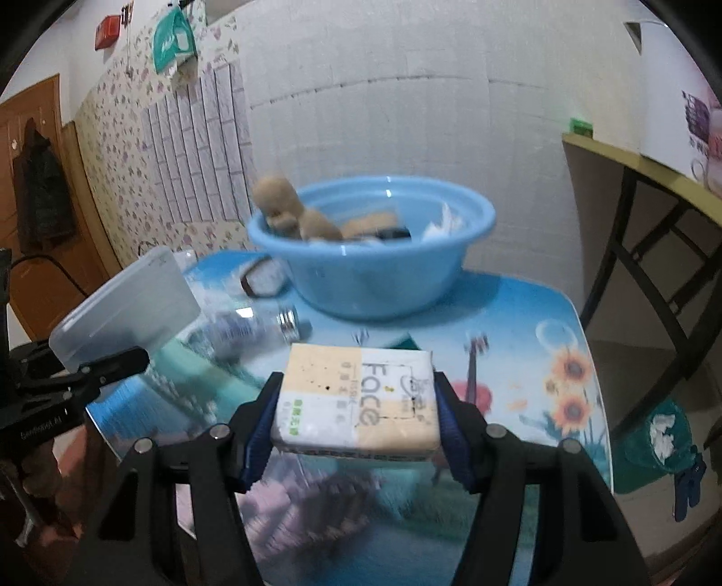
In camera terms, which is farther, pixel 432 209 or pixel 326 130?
pixel 326 130

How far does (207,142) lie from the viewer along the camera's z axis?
76.4 centimetres

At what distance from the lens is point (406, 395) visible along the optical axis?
9.9 centimetres

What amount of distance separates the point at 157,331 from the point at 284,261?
135mm

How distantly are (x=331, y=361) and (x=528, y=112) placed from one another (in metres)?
0.731

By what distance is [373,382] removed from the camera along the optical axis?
0.103m

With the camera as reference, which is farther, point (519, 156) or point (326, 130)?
point (326, 130)

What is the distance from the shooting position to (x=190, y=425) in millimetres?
179

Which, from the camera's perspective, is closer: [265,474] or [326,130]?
[265,474]

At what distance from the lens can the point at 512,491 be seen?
5.0 cm

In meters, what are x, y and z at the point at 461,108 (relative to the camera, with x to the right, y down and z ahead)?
(0.251, -0.475, 0.514)

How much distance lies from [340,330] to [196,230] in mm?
1107

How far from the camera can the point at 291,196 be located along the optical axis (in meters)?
0.269

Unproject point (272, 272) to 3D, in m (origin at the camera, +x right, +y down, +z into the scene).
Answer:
(-0.100, -0.037, 0.312)

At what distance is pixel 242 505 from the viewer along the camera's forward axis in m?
0.130

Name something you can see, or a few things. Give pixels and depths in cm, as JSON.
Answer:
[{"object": "brown plush toy", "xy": [280, 203], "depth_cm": 26.4}, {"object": "tissue pack", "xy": [361, 397], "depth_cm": 9.9}, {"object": "bottle", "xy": [253, 327], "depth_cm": 22.7}, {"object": "blue basin", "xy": [375, 275], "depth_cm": 21.4}]

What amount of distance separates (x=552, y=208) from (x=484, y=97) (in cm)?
34.0

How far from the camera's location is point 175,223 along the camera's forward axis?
3.498ft
